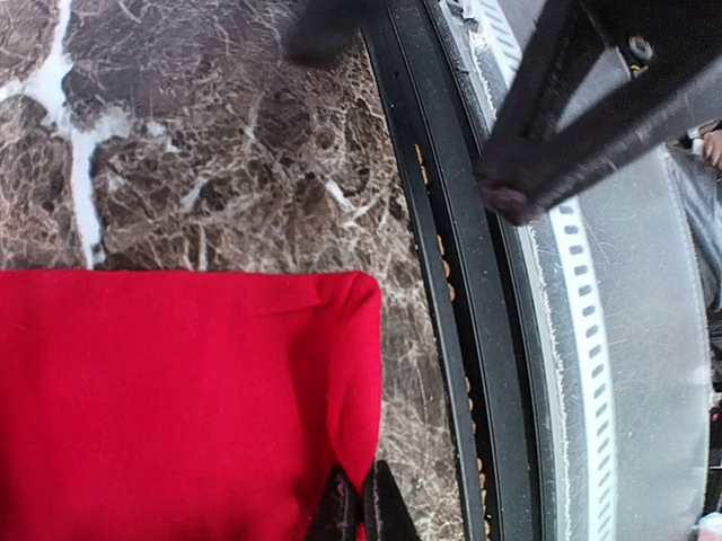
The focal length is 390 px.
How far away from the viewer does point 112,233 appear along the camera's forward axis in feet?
0.27

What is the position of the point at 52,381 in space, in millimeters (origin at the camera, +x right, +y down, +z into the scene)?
(-66, 24, 65)

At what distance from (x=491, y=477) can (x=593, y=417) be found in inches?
3.12

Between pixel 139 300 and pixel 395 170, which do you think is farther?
pixel 395 170

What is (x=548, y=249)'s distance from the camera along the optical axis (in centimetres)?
16.2

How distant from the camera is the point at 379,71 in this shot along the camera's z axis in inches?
5.39

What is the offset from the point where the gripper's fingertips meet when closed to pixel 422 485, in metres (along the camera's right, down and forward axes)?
(0.020, 0.017, 0.019)

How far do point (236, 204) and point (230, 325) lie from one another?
1.26 inches

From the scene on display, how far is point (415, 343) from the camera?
0.12 metres

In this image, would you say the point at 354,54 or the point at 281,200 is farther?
the point at 354,54

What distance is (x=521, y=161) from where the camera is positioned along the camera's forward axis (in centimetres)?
6.0

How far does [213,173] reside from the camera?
0.318 feet

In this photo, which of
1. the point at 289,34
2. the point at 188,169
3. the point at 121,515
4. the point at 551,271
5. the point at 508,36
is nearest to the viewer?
the point at 121,515

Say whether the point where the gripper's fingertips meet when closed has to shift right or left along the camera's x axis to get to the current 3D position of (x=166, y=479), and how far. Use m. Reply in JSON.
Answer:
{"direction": "left", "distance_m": 0.045}

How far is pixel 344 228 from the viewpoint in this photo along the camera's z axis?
114 mm

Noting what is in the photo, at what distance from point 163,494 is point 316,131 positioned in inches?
4.34

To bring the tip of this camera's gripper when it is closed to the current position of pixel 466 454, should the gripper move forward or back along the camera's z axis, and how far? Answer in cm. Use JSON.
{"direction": "forward", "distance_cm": 3.1}

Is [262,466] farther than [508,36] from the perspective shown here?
No

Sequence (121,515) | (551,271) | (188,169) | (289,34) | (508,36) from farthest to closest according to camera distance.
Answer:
(508,36) > (551,271) > (289,34) > (188,169) > (121,515)

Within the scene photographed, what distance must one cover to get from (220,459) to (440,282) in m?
0.09

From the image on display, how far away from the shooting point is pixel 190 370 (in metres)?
0.08

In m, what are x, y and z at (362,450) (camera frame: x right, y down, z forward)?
(0.003, 0.043, 0.088)

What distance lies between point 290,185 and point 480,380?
0.09 meters

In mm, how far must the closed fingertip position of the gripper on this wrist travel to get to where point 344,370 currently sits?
28

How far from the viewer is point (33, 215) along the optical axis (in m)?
0.07

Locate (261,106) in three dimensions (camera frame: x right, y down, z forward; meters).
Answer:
(-0.028, -0.050, 0.108)
